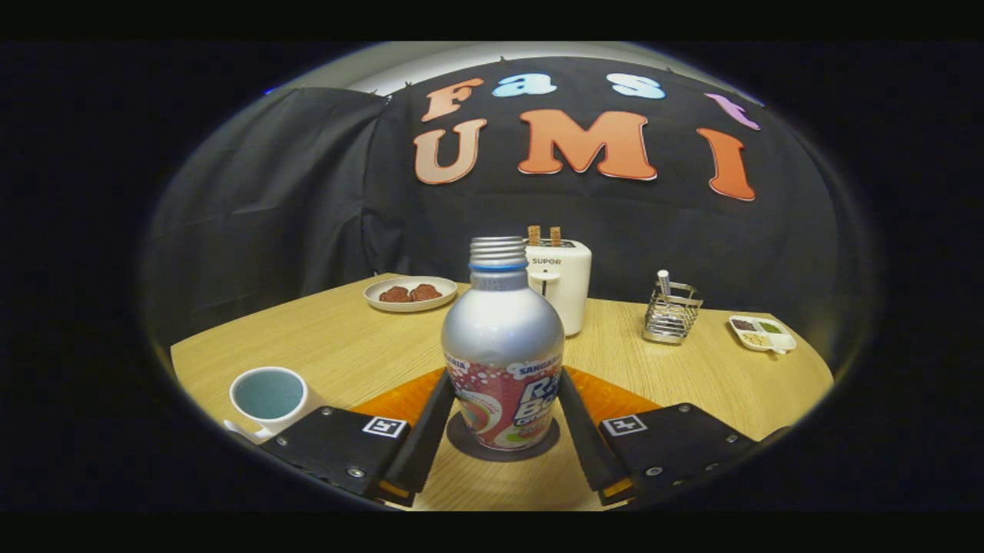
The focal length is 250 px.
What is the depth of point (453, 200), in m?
0.754
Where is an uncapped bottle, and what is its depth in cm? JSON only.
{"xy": [503, 349], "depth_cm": 10.2}
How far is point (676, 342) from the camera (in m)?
0.350
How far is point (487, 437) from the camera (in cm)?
13.2
